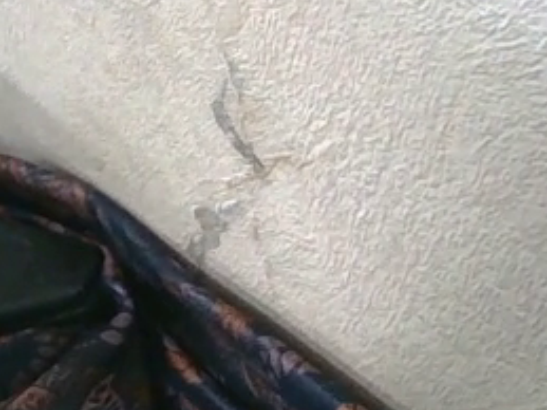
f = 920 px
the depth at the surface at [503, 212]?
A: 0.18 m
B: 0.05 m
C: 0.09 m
C

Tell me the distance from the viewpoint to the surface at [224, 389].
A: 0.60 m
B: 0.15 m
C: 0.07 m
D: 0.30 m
B

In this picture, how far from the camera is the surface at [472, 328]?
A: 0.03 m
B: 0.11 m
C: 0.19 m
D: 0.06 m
B

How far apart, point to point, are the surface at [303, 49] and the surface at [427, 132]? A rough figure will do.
0.02 m.

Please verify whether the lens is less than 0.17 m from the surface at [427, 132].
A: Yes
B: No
A

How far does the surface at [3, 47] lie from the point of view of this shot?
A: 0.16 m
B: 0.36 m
A

